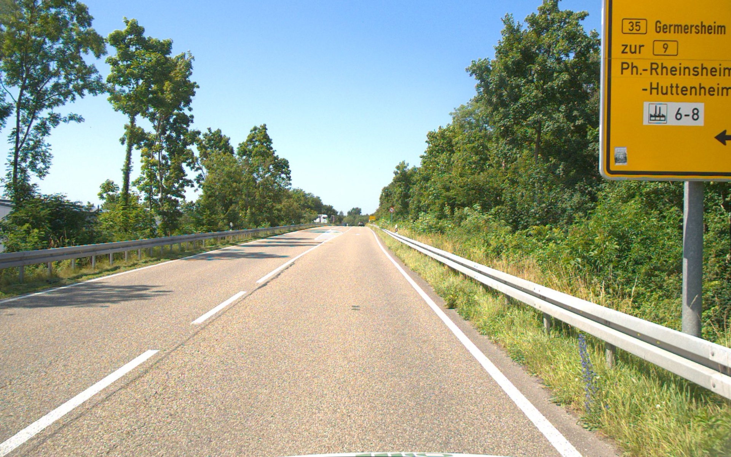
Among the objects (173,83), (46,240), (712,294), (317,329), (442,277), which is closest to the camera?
(317,329)

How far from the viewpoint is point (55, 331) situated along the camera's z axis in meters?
8.52

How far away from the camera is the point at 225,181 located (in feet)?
189

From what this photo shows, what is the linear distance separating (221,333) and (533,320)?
417 centimetres

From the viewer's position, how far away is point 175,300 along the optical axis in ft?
38.3

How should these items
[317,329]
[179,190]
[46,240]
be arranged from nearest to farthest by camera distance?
[317,329]
[46,240]
[179,190]

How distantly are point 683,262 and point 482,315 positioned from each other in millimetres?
6529

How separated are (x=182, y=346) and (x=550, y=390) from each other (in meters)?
4.35

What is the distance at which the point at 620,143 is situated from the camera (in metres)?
7.25

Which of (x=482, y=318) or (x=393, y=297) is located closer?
(x=482, y=318)

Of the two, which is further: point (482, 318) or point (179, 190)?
point (179, 190)

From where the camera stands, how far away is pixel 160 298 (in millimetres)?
11903

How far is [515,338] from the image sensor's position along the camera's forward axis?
7.63 metres

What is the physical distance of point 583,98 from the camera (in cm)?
715

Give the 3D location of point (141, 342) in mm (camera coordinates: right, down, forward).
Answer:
(-2876, 1398, 7668)

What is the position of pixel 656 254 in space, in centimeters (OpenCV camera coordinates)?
(570, 58, 1229)

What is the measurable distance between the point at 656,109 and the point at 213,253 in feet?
73.7

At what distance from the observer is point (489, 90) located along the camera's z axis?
3629 centimetres

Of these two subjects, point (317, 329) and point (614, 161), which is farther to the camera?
point (317, 329)

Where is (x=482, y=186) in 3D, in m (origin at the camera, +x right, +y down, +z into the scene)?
(7.99, -2.59, 44.11)

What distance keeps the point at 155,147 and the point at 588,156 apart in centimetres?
3649

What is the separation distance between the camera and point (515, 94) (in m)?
35.2

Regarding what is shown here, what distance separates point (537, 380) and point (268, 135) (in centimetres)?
7505
